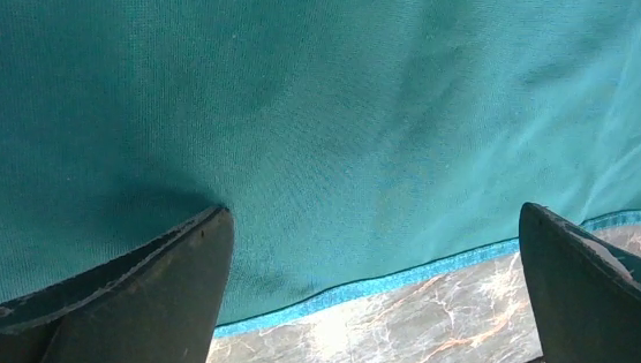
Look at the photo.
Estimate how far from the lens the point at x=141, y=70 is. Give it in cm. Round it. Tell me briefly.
It's roughly 12 centimetres from the lens.

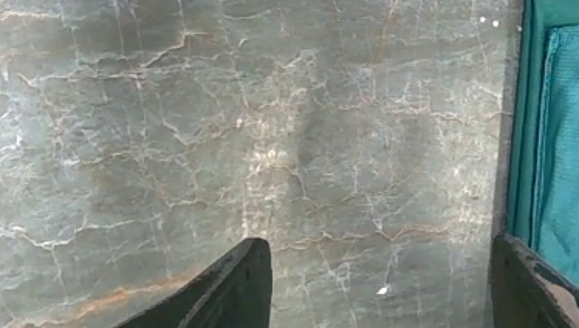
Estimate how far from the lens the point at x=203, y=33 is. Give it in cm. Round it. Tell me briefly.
It's roughly 25 centimetres from the lens.

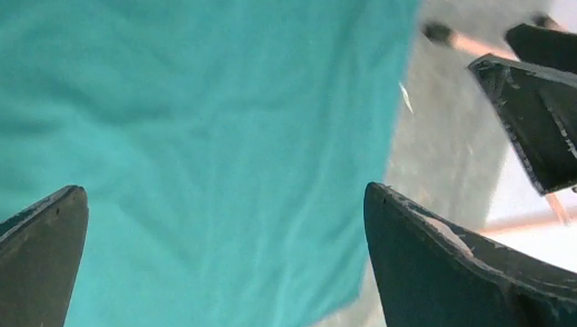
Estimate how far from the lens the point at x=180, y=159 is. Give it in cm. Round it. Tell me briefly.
It's roughly 32 centimetres from the lens.

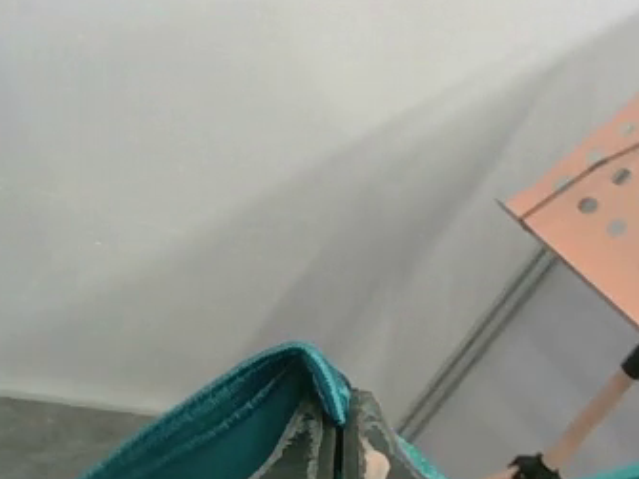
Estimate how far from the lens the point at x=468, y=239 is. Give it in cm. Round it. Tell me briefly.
It's roughly 110 centimetres from the lens.

